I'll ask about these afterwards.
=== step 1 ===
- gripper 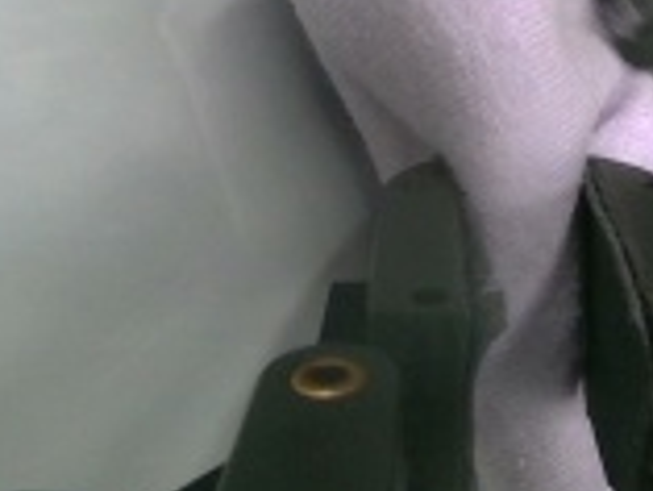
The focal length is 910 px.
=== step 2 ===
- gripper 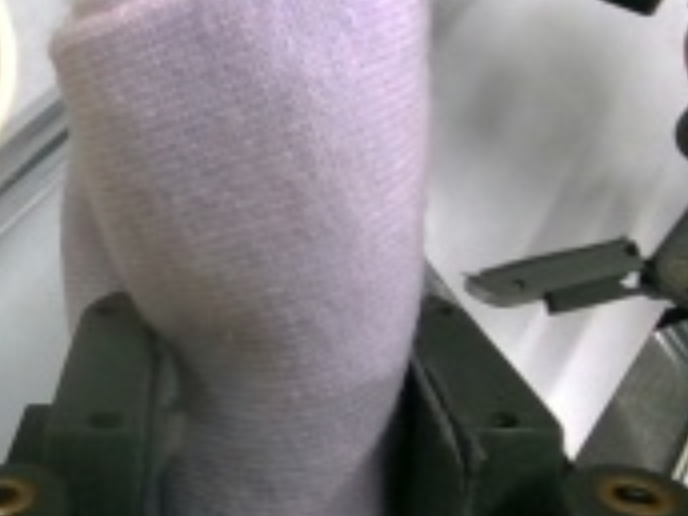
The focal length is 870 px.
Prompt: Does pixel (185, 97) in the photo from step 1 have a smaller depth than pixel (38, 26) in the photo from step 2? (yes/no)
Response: yes

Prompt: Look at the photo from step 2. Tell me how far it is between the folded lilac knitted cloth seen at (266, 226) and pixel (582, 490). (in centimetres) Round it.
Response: 3 centimeters

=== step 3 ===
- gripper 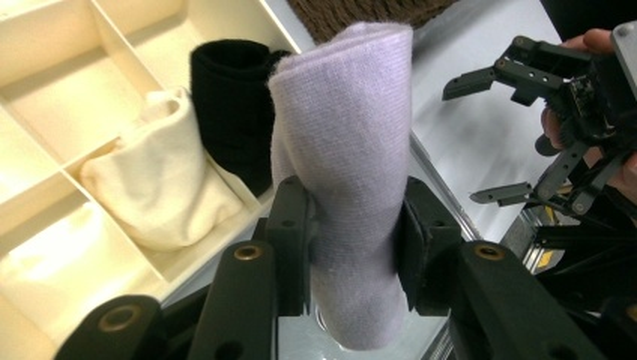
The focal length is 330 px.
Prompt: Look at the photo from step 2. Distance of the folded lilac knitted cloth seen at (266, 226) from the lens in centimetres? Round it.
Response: 8 centimeters

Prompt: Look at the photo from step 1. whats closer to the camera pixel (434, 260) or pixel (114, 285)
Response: pixel (434, 260)

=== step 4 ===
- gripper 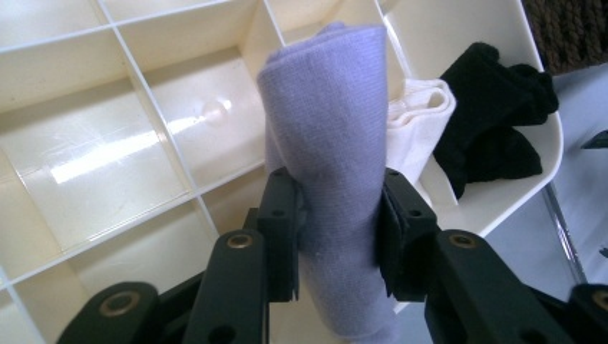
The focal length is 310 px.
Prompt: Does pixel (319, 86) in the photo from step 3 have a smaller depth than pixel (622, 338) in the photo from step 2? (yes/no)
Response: yes

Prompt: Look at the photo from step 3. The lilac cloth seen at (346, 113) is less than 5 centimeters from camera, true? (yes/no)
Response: no

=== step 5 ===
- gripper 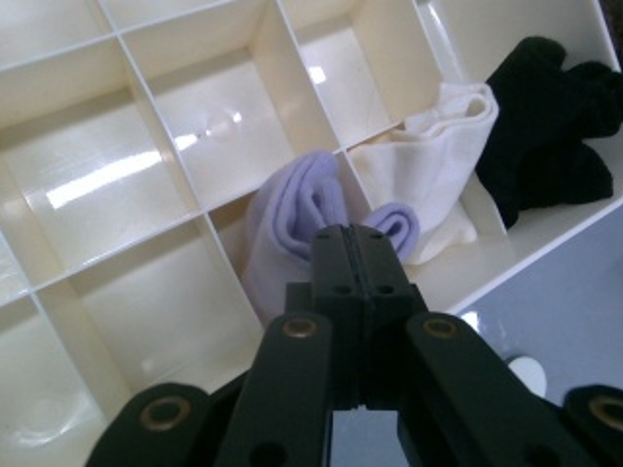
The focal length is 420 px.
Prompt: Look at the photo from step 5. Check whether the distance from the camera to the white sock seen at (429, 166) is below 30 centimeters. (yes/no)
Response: yes

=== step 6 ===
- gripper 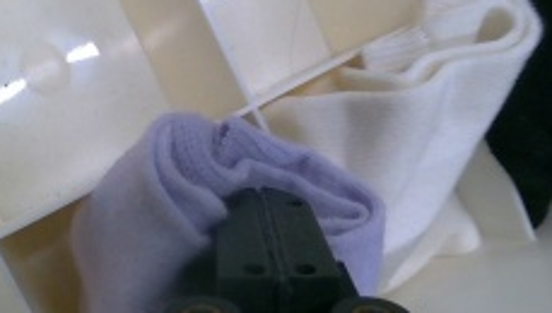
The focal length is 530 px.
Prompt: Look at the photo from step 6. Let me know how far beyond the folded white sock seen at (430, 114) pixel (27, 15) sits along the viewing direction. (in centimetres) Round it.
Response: 2 centimeters

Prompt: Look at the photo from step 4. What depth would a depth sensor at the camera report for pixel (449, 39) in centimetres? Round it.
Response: 18 centimeters

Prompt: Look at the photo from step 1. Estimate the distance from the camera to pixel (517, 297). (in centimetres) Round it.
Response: 9 centimeters

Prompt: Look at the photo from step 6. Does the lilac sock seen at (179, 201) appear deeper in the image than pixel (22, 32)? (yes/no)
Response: no

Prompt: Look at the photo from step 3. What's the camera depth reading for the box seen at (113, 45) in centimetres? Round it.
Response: 17 centimeters

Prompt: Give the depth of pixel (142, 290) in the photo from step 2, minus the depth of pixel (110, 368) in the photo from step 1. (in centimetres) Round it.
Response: -2 centimeters

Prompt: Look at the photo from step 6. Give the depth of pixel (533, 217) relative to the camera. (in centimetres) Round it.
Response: 14 centimeters

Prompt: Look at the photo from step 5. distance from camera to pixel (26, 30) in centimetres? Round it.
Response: 17 centimeters

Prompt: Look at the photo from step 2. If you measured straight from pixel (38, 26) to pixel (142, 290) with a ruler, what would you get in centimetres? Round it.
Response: 15 centimeters

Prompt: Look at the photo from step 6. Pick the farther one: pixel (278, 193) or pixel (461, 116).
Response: pixel (461, 116)

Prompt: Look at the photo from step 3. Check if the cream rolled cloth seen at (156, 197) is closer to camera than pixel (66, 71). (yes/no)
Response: yes

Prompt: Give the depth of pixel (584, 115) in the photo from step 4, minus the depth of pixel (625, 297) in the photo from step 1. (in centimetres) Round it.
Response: 24 centimeters

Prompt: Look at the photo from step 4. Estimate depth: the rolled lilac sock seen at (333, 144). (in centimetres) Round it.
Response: 8 centimeters

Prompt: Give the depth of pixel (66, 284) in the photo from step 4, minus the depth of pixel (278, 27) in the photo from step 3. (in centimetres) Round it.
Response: -4 centimeters

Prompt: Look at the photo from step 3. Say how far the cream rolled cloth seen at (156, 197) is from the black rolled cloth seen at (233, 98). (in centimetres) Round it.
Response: 6 centimeters

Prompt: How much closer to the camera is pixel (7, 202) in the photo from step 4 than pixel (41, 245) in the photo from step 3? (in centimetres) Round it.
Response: 5 centimeters

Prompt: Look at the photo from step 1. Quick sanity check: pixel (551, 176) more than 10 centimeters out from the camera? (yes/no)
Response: no

